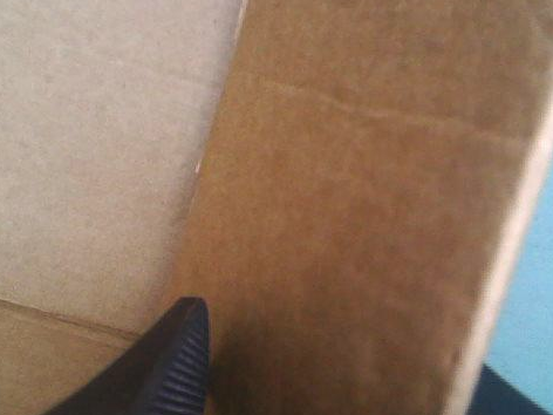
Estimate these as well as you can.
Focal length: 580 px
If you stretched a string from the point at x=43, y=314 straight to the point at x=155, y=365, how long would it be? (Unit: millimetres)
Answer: Around 105 mm.
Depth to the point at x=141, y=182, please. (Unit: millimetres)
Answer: Around 175 mm.
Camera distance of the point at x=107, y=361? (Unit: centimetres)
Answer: Around 18 cm.
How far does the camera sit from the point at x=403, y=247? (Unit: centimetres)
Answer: Around 8 cm.
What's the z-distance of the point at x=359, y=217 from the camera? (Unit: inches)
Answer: Around 4 in.
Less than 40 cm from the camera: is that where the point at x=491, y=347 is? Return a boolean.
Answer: True
